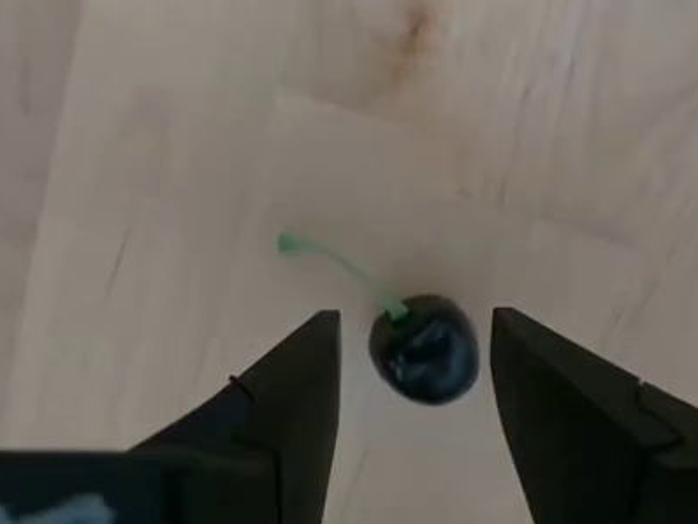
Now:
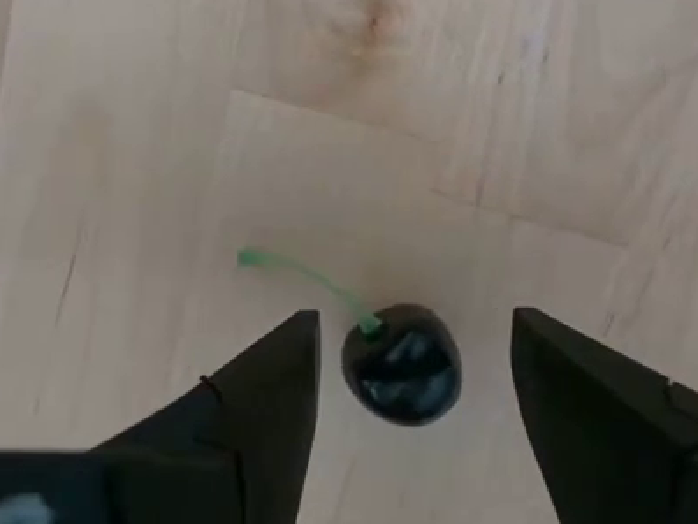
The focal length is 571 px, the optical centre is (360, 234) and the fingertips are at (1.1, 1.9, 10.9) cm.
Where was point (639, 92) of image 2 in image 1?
[655, 109]
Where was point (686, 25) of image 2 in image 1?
out of view
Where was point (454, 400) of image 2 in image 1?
[472, 383]
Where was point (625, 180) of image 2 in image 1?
[637, 190]
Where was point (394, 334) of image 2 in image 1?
[419, 322]
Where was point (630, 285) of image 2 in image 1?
[638, 286]
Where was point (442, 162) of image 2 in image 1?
[470, 166]
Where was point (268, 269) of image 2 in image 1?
[303, 256]
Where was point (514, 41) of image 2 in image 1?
[542, 56]
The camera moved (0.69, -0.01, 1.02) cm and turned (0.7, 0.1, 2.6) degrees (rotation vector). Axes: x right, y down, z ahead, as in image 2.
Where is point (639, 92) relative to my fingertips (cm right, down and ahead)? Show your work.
In image 1: (655, 109)
Lens distortion: small, but the parallax is too slight for a reliable depth
Estimated depth ≈ 11.8 cm
Right of the camera = (x - centre x) × depth / focal length = (639 - 360) × 11.8 / 571 = 5.8 cm
Down from the camera = (y - centre y) × depth / focal length = (92 - 234) × 11.8 / 571 = -2.9 cm
Offset = (right, down, depth) - fingertips = (5.8, -2.9, 11.8) - (1.1, 1.9, 10.9) = (4.7, -4.8, 0.9) cm
Would the fingertips close on that exact spot? no
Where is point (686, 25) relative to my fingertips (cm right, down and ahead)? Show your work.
In image 1: out of view, so can't triangulate
Estimated depth ≈ 11.5 cm
Right of the camera ≈ 6.7 cm
Down from the camera ≈ -4.3 cm
Offset = (right, down, depth) - fingertips = (6.7, -4.3, 11.5) - (1.1, 1.9, 10.9) = (5.6, -6.2, 0.6) cm
Would the fingertips close on that exact spot? no
